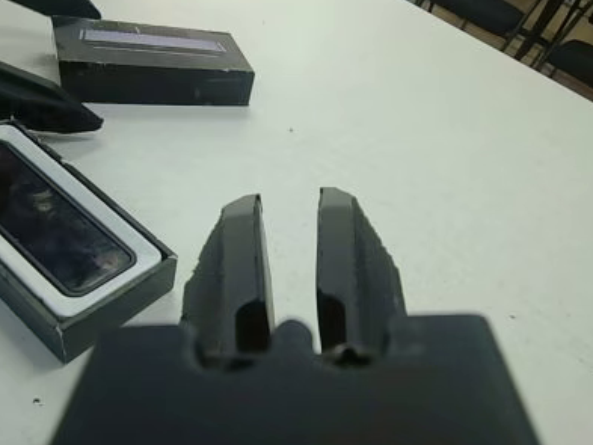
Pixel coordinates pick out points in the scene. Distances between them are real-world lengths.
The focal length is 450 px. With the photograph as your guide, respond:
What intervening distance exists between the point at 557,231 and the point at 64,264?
0.295 meters

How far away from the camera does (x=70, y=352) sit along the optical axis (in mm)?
152

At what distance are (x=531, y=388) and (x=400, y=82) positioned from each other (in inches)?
11.22

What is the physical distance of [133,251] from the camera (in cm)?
16.9

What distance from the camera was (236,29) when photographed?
382 millimetres

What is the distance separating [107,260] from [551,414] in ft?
0.646

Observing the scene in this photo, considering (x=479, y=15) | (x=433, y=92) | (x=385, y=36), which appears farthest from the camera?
(x=479, y=15)

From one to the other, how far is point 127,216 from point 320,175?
0.125 meters

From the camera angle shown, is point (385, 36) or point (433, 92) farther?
point (385, 36)

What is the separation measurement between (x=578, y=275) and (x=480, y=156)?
11.6 centimetres

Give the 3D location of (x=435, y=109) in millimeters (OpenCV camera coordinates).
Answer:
(119, -97, 382)

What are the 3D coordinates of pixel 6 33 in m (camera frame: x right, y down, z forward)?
(-0.182, -0.119, 0.282)

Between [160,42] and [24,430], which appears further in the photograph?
[160,42]

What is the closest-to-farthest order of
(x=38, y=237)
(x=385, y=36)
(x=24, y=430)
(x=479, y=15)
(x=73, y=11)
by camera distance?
1. (x=24, y=430)
2. (x=38, y=237)
3. (x=73, y=11)
4. (x=385, y=36)
5. (x=479, y=15)

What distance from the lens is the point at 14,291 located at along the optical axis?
0.151 meters

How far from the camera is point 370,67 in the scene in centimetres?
40.6

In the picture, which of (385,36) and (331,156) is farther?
(385,36)

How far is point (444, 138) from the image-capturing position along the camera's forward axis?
1.144ft

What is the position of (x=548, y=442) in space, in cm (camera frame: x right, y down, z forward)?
(10.5, 9.2, 18.5)

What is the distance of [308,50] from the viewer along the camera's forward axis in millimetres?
395

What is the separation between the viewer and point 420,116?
0.364 meters

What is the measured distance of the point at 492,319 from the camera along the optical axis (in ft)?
0.741

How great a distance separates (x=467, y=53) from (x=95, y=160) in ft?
1.435
